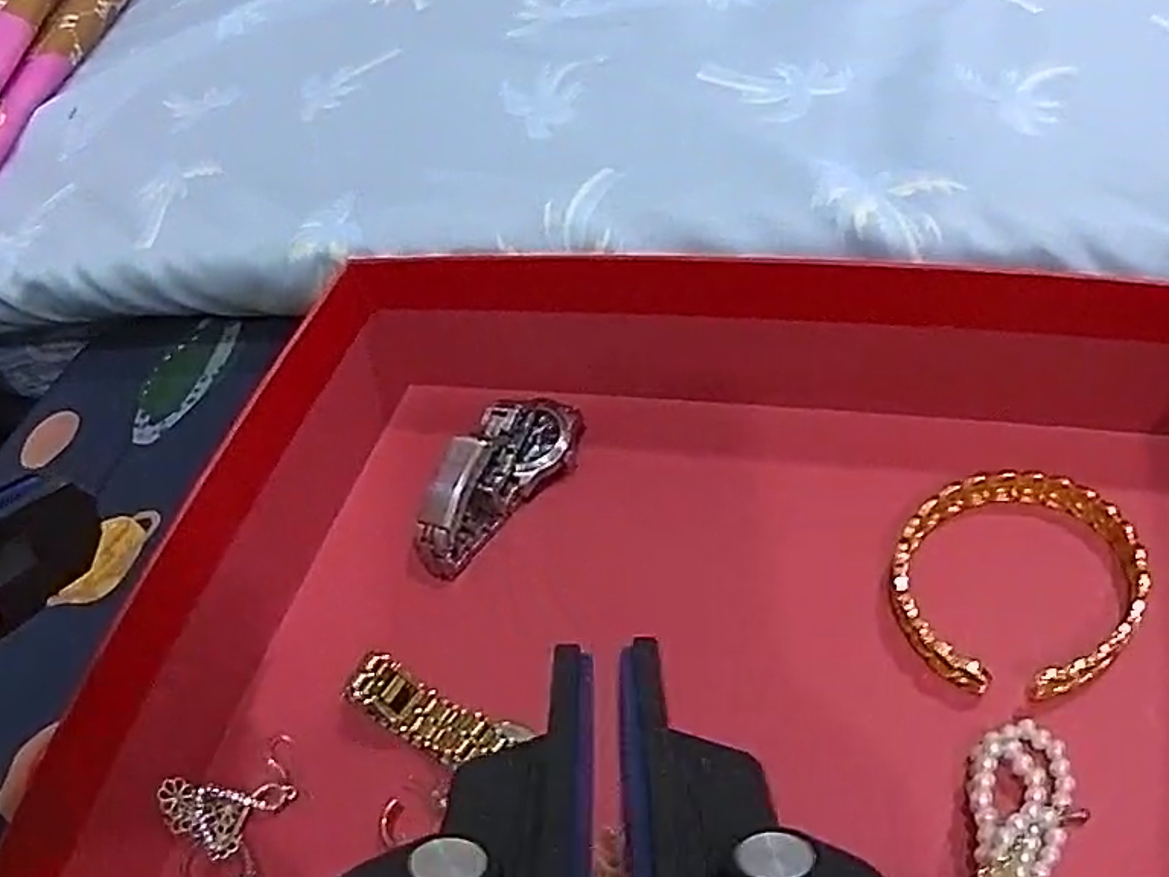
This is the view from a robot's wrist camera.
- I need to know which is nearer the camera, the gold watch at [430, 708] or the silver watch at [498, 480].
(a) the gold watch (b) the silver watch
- (a) the gold watch
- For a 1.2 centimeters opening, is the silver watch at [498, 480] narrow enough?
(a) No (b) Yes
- (a) No
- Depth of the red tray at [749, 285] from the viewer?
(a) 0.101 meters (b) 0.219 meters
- (b) 0.219 meters
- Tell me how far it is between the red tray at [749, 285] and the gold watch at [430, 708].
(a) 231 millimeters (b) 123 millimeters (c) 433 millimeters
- (b) 123 millimeters
